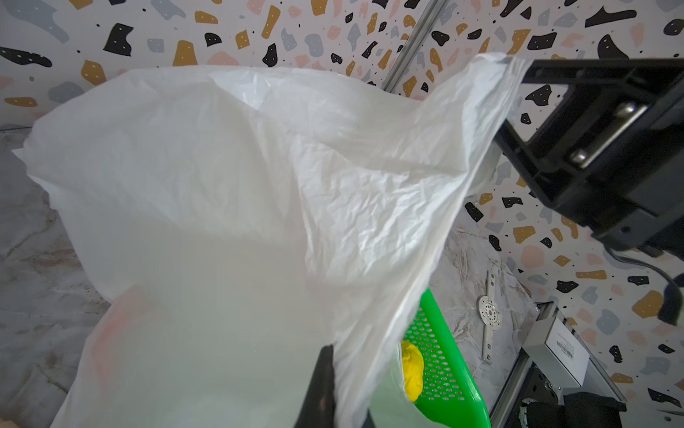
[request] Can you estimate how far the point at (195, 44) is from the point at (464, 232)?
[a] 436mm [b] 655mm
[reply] [b] 655mm
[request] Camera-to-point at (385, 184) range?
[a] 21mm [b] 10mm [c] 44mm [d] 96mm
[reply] [d] 96mm
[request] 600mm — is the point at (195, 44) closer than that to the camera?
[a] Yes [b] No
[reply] [a] Yes
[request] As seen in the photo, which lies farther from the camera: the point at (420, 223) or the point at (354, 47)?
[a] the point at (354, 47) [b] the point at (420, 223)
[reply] [a] the point at (354, 47)
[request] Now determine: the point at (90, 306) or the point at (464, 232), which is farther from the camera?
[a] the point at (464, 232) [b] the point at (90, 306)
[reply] [a] the point at (464, 232)
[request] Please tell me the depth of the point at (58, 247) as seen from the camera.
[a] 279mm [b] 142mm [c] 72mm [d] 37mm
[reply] [a] 279mm
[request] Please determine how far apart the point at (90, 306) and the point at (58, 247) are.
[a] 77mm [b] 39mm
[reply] [a] 77mm
